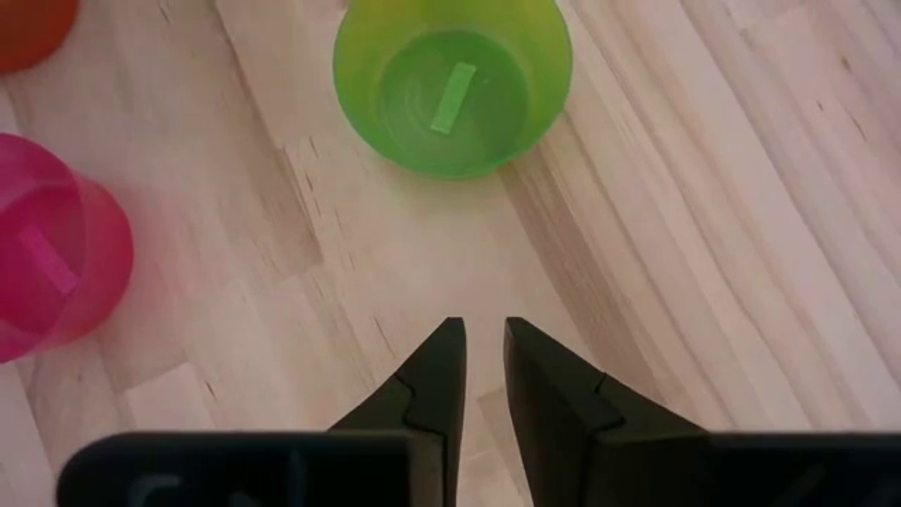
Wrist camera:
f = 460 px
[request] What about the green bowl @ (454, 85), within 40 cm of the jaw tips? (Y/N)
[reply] Y
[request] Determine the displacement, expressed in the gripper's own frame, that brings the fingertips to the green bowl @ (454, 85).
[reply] 0.7 cm to the left, 5.6 cm up, 19.7 cm forward
